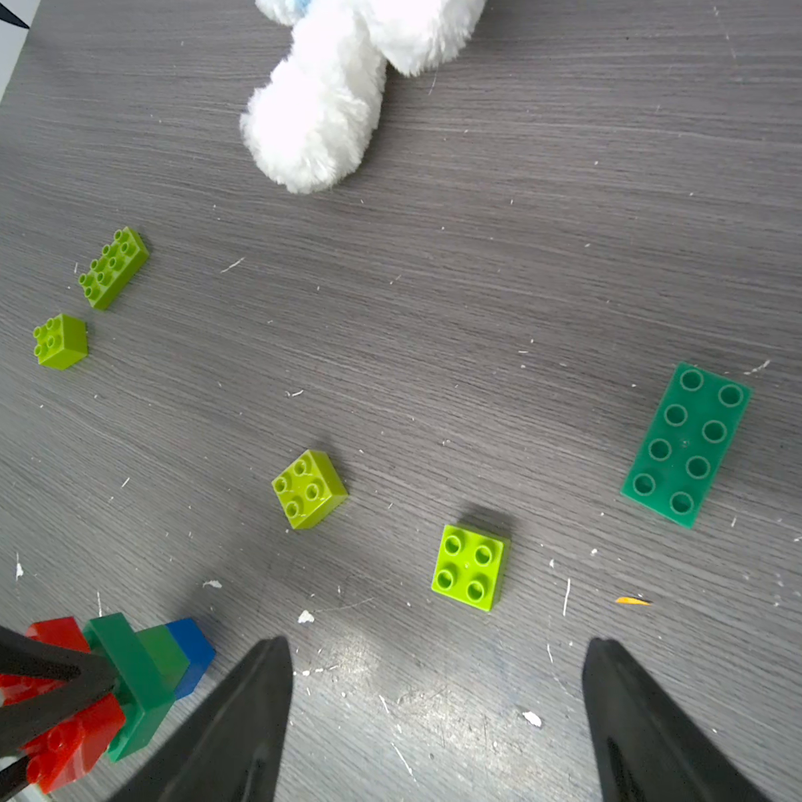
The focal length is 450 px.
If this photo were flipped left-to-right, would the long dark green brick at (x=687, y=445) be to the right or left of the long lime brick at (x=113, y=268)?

left

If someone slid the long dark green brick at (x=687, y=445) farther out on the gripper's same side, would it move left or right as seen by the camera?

right

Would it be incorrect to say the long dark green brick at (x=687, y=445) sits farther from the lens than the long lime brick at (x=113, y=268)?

yes

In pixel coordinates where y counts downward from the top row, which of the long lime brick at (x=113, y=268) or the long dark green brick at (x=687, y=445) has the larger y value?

the long dark green brick

